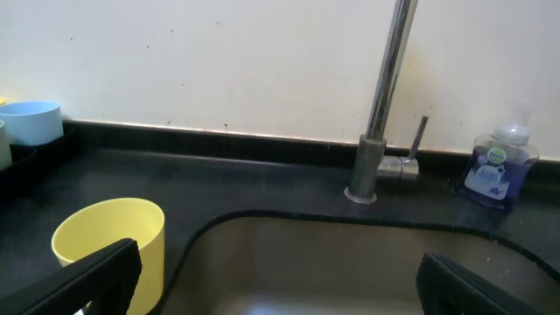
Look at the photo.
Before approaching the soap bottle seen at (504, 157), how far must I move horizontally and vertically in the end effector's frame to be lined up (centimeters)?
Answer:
right 30.7 centimeters; down 10.7 centimeters
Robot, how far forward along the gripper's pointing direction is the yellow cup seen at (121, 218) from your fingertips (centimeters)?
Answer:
~13.1 centimeters
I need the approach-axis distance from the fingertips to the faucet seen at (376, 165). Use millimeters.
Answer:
~267 millimeters
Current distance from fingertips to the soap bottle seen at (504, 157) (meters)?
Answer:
~0.432 meters
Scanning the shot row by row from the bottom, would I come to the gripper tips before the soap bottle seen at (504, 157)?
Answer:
yes
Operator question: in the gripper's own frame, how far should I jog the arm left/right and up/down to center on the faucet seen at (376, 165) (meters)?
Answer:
right 0.126 meters; down 0.112 meters
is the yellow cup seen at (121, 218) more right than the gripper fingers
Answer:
no
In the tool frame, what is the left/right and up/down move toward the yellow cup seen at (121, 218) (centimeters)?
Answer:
left 14.6 centimeters; down 9.3 centimeters
